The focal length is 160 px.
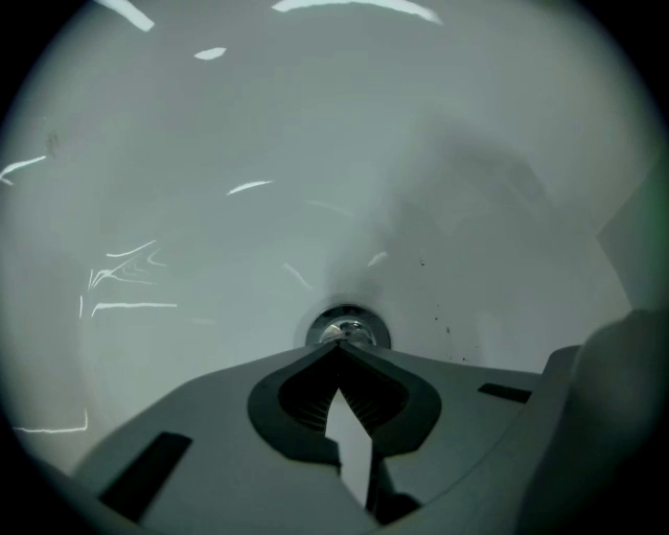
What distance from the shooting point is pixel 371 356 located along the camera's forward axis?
0.09m

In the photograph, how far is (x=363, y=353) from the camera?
9.1 centimetres

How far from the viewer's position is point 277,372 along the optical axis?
7.0 centimetres

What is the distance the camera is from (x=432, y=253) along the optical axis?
202mm

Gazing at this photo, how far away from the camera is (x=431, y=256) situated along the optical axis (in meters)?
0.20

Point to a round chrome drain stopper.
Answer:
(347, 328)

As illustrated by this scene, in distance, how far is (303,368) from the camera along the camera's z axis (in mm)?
76

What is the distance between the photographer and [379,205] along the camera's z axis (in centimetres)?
21.1
